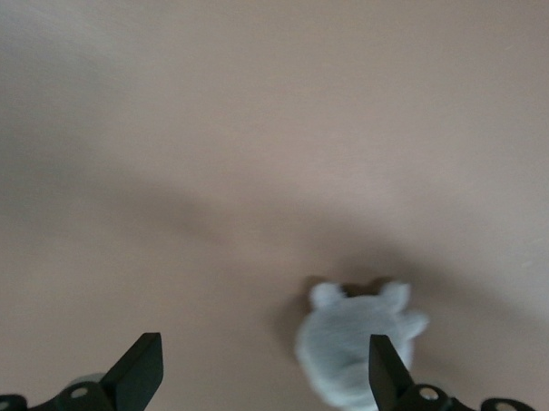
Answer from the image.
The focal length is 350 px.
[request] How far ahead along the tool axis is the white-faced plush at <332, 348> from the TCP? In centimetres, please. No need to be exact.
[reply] Approx. 10cm
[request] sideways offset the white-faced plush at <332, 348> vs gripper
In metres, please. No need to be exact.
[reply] 0.04m right
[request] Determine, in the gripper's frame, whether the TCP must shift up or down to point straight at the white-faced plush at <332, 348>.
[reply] Down
